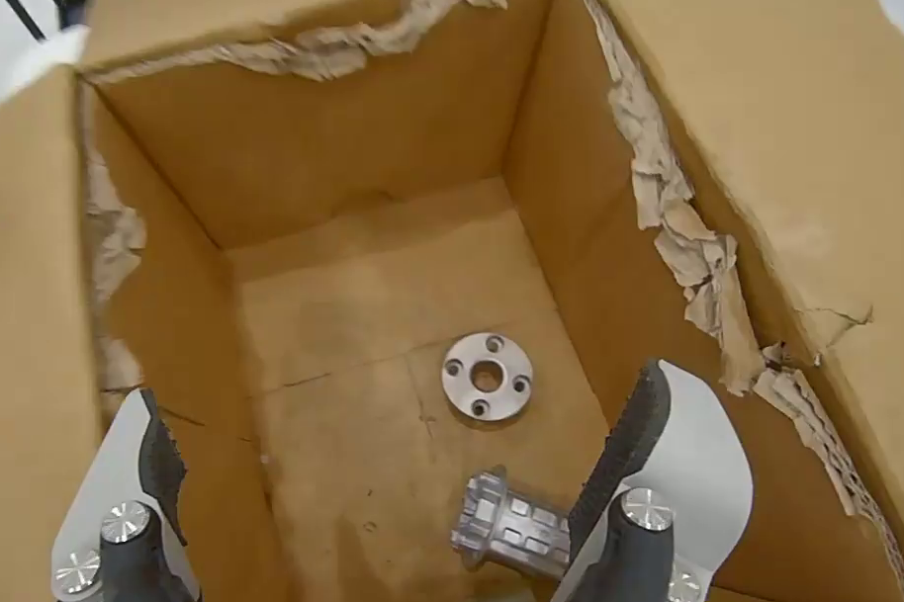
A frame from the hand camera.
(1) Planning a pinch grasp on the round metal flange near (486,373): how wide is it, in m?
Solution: roughly 0.057 m
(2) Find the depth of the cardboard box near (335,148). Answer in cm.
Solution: roughly 28.5 cm
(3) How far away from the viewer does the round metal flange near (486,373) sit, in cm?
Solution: roughly 30.5 cm
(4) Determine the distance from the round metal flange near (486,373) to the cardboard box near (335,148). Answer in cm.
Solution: roughly 16.6 cm
